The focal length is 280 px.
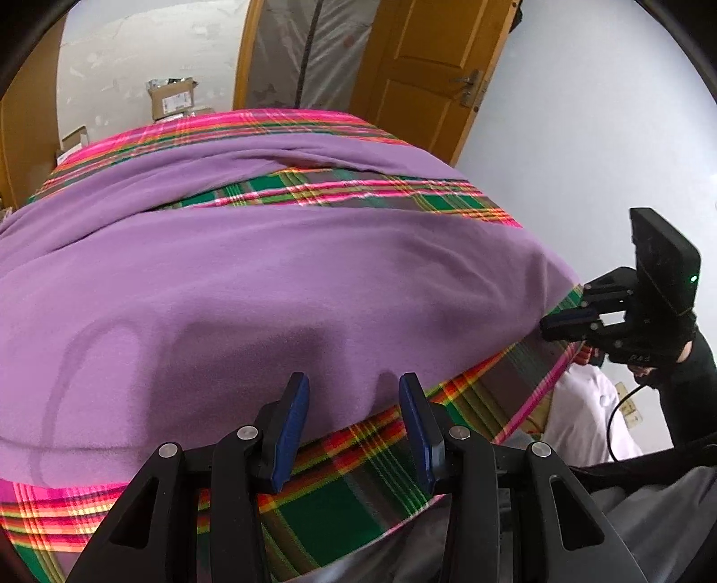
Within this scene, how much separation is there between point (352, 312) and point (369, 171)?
25.6cm

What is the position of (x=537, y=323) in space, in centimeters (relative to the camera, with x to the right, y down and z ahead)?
(16.5, 1.4, 21.4)

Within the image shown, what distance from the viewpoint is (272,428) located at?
79mm

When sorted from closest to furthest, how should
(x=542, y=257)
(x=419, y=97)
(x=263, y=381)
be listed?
1. (x=263, y=381)
2. (x=542, y=257)
3. (x=419, y=97)

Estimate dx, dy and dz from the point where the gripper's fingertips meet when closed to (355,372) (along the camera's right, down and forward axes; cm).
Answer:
(-0.1, -0.1, 1.4)

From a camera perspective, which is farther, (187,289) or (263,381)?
(187,289)

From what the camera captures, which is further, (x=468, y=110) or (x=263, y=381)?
(x=468, y=110)

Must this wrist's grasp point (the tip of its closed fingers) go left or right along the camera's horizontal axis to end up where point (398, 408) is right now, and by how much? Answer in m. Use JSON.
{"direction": "right", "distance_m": 0.022}

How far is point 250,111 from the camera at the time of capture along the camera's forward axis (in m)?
0.490

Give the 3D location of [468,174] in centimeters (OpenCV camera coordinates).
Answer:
(57.5, -69.2, 122.1)

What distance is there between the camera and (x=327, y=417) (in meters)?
0.127

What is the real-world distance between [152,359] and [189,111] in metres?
1.224

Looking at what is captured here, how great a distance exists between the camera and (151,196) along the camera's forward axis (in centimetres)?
19.6

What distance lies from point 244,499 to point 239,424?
6.9 cm

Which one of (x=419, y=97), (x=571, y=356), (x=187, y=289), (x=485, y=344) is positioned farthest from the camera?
(x=419, y=97)

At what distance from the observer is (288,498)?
0.100 m

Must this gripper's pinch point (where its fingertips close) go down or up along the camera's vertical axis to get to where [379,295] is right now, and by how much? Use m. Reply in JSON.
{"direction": "up", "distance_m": 0.043}

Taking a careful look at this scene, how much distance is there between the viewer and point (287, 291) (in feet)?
0.556

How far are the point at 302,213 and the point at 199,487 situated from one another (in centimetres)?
21.1

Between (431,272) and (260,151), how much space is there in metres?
0.225

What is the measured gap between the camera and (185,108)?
778mm

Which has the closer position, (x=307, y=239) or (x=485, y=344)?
(x=485, y=344)

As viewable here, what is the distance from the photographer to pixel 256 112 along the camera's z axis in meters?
0.493

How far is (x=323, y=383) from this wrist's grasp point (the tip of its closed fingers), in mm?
18

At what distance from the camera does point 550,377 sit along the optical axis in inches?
6.99

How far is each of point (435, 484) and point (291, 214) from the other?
0.216m

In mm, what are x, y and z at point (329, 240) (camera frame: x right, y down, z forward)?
(-21, -53, 211)
